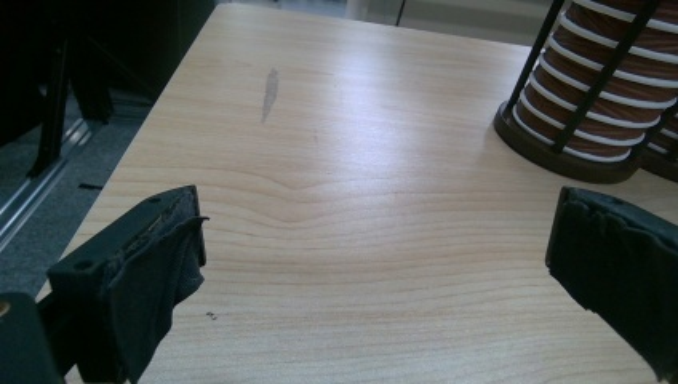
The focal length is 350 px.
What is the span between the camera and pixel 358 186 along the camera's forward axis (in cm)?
20.0

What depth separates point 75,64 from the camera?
1064 millimetres

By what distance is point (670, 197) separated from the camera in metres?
0.246

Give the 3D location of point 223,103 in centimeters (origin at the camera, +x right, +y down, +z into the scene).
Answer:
(-8.3, -6.4, 24.8)

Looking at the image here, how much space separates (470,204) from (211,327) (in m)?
0.153

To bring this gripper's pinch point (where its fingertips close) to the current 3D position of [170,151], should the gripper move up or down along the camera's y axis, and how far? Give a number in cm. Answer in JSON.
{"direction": "up", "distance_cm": 2.5}

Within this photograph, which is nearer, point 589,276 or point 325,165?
point 589,276

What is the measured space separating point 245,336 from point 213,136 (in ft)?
0.435

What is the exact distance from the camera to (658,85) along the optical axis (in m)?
0.203

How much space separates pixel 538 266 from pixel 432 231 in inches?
2.15

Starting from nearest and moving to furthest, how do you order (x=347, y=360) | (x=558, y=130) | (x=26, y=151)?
(x=347, y=360)
(x=558, y=130)
(x=26, y=151)

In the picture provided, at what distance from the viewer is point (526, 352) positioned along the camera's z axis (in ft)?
0.447

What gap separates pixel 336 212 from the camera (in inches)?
7.12

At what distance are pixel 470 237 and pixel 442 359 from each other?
0.237 ft

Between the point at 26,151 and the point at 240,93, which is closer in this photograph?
the point at 240,93

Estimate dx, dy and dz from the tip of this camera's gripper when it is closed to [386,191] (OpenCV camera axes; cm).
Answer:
(1.7, -0.3, 8.9)

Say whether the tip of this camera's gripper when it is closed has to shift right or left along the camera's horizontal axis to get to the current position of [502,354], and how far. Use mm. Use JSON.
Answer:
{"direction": "right", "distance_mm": 54}

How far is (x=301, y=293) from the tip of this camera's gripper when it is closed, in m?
0.055

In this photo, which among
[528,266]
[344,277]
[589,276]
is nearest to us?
[589,276]

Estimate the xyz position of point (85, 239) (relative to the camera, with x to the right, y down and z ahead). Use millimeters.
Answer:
(-104, 19, 142)

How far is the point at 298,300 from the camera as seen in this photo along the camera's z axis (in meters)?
0.139

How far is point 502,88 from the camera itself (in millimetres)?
359

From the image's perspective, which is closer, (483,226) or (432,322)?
(432,322)

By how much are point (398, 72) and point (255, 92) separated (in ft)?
0.504

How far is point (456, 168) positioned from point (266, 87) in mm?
159

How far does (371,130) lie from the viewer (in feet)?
0.822

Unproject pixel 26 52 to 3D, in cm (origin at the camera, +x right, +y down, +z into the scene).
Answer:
(-80.5, -36.1, 88.9)
